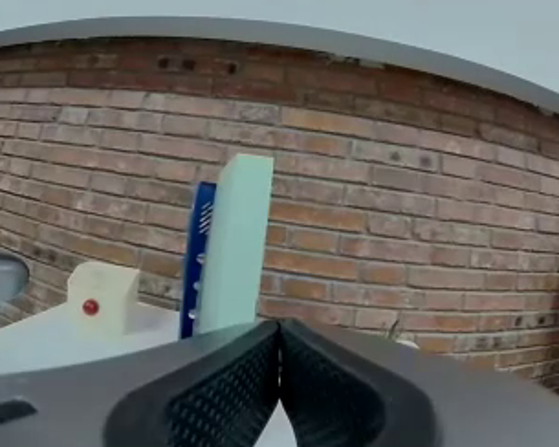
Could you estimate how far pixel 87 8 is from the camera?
1.616 ft

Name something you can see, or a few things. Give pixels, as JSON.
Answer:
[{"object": "folder", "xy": [237, 240]}]

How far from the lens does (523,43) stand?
0.483 m

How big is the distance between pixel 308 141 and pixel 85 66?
698mm

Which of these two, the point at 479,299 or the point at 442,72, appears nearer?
the point at 442,72

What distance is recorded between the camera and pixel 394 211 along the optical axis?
0.651 metres

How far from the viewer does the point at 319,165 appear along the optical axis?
25.47 inches

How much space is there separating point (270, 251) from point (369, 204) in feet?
0.865

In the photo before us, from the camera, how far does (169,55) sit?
63.7cm

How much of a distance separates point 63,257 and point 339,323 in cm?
76.1

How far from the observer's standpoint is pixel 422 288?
2.166 ft

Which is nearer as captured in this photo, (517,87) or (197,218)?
(197,218)

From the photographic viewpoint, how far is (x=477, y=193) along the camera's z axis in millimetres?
646

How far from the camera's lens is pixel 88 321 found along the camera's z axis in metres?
0.439

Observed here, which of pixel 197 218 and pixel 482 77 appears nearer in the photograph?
pixel 197 218

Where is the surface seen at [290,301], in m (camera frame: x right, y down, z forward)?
(0.026, 0.188, 0.662)

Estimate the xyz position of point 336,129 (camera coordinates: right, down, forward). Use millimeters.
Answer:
(139, -229, 642)

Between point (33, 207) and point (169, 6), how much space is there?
0.677m
